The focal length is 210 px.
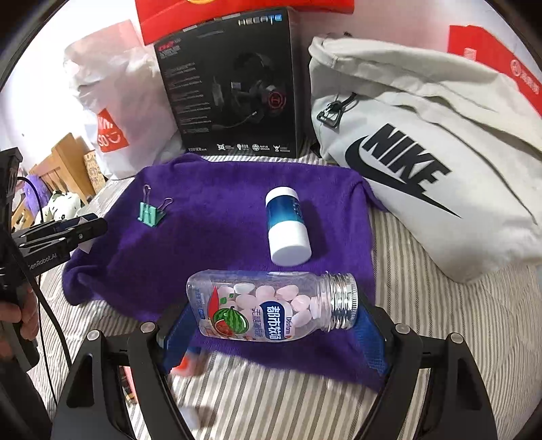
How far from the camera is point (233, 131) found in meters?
0.29

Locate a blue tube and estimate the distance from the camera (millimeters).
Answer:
[287,224], 178 millimeters

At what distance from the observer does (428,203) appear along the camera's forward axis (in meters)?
0.15

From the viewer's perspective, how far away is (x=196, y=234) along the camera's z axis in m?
0.23

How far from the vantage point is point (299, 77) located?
218 mm

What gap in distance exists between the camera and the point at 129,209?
255 mm

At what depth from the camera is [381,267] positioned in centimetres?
18.5

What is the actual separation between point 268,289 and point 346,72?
21.6 cm

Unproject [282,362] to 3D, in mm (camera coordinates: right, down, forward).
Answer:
(5, 101, 136)

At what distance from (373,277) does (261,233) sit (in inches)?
4.73

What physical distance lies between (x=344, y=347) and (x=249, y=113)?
0.989 ft

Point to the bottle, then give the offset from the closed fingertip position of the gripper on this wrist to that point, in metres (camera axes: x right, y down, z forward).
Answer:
(274, 306), offset (-0.001, -0.002, -0.039)

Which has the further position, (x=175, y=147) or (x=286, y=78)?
(x=175, y=147)

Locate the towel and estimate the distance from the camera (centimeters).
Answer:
[216,216], 24.0 centimeters

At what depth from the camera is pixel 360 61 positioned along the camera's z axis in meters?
0.14

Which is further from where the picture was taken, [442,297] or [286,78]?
[286,78]

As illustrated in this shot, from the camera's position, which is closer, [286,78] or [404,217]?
[404,217]

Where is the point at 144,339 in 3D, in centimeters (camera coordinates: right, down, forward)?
(-5.0, 4.2, 6.0)

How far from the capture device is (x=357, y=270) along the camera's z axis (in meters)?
0.16

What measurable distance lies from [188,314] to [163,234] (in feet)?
0.59
